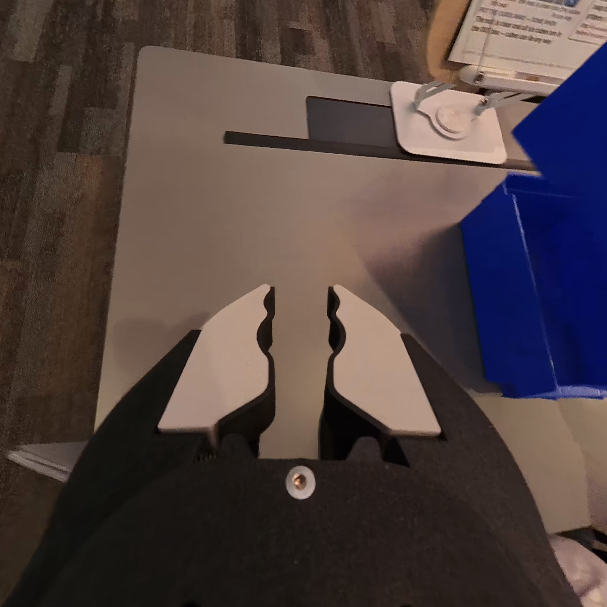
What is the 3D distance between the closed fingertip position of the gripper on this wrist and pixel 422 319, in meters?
0.30

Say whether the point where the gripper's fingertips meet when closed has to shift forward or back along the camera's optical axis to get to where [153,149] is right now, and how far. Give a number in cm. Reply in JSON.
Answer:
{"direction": "forward", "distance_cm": 22.9}

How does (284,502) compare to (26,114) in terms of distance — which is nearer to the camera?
(284,502)

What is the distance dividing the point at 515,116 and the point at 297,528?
78.7cm

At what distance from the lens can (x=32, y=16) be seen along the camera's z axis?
4.104 ft

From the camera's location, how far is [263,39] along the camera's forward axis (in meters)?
1.46

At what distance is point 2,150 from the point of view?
3.485 ft

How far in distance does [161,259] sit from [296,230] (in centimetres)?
19.0

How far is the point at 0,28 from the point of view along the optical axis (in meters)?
1.21

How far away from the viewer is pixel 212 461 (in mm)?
52

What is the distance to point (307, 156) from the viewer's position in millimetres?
418

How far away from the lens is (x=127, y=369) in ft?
0.98

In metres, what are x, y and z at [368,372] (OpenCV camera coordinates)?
(0.020, 0.021, 0.078)

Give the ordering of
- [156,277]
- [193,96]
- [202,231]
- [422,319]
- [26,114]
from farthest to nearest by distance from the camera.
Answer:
[26,114]
[193,96]
[422,319]
[202,231]
[156,277]

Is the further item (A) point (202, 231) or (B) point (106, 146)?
(B) point (106, 146)

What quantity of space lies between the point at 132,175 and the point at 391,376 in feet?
1.43

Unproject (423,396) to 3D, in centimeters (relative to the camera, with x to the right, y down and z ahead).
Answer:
(3.3, 2.6, 7.1)

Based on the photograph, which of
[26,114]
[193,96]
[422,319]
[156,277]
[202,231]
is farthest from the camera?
[26,114]

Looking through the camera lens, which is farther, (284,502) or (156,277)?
(156,277)

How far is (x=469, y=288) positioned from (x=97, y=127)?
1613mm

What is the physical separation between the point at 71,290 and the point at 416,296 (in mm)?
1209

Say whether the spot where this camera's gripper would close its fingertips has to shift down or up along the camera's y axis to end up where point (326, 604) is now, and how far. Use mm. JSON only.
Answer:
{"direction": "down", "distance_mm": 51}

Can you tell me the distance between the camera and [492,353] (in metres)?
0.36

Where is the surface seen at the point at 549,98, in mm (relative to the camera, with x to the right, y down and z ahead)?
(171, -143, 178)

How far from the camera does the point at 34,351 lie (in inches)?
35.60

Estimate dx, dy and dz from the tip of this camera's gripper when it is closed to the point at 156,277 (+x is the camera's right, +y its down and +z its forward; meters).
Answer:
(-0.189, -0.027, 0.186)

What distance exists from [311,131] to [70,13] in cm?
188.5
